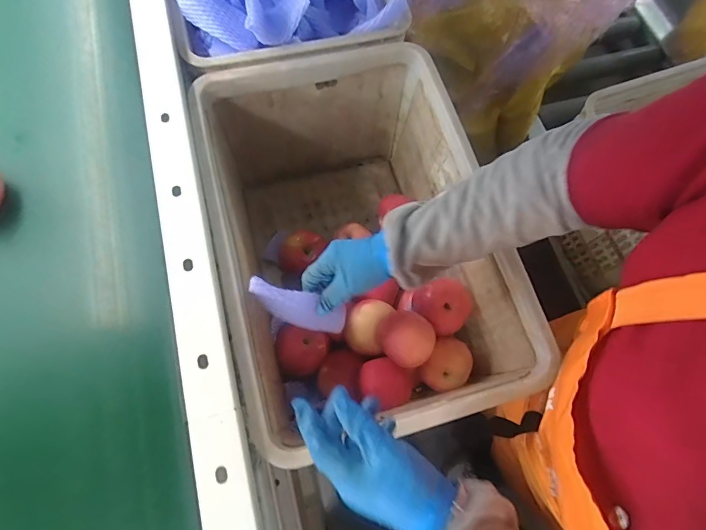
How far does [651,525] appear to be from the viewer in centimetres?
20.9

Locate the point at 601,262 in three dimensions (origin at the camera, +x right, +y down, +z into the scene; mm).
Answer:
(524, -6, 850)

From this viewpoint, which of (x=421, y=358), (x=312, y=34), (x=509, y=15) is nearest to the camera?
(x=421, y=358)

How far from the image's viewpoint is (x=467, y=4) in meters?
1.074

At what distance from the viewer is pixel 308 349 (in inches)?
25.91

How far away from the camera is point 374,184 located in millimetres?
854

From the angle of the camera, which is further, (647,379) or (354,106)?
(354,106)

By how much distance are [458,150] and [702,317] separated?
1.353 feet

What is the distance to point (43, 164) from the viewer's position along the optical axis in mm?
553

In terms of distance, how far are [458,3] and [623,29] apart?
701mm

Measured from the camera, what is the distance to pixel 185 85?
1.850 feet

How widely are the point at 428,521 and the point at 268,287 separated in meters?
0.284

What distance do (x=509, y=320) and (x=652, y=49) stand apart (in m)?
1.249

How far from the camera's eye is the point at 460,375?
1.916ft

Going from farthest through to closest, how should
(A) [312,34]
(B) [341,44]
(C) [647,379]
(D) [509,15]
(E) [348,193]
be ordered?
(D) [509,15], (E) [348,193], (A) [312,34], (B) [341,44], (C) [647,379]

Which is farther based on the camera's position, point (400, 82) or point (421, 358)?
point (400, 82)

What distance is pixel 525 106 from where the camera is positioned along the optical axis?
3.607ft

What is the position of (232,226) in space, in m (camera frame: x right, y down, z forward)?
(-0.161, -0.051, 0.537)

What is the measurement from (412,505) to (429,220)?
0.268 m

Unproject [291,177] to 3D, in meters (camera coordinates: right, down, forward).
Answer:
(-0.125, -0.178, 0.819)

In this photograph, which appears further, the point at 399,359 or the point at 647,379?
the point at 399,359

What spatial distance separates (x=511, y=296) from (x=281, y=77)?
1.528 ft

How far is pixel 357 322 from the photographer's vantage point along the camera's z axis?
62.6 centimetres
